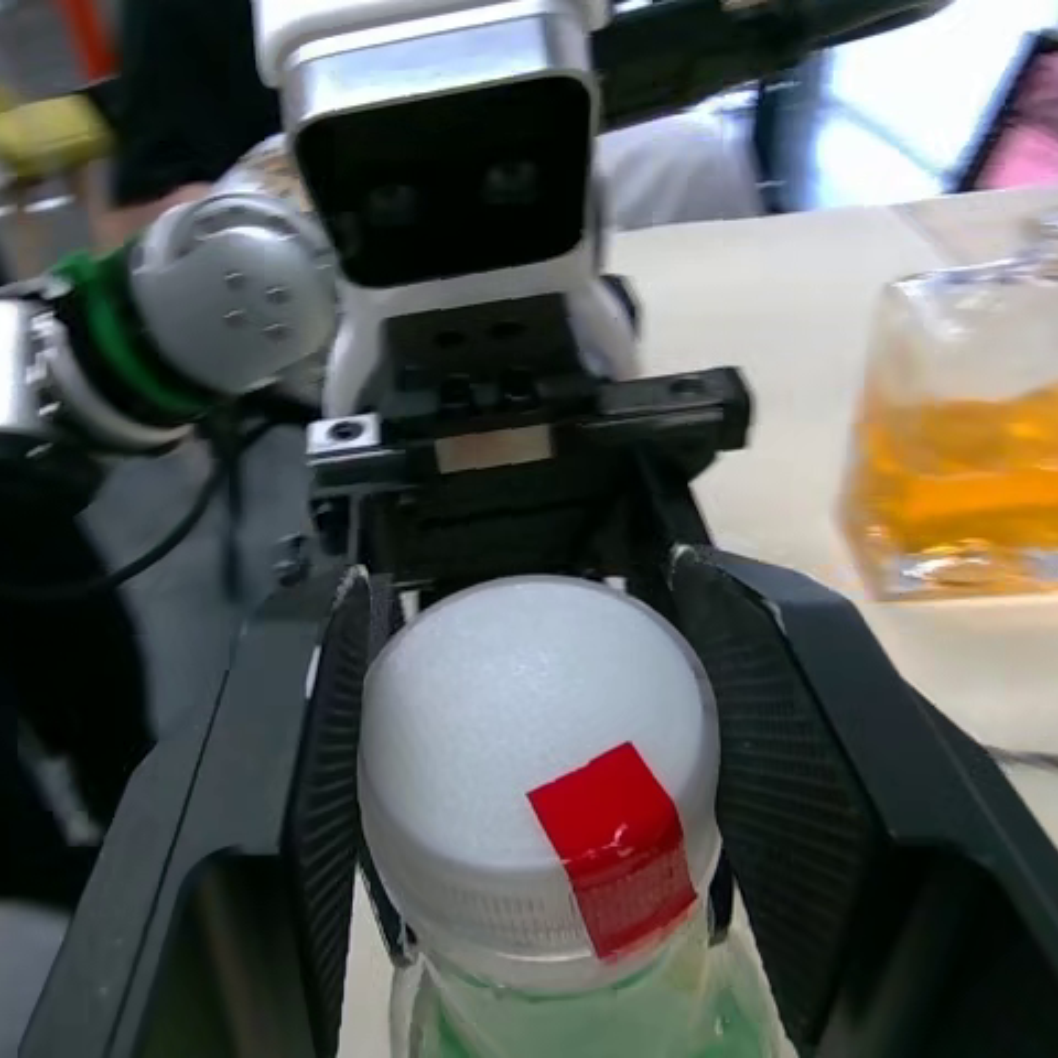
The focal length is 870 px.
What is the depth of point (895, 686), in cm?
6.7
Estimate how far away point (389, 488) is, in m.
0.14
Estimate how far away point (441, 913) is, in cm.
8.3
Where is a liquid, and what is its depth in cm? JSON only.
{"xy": [977, 497], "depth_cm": 31.0}
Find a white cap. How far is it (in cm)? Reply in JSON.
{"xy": [541, 754], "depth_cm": 8.0}
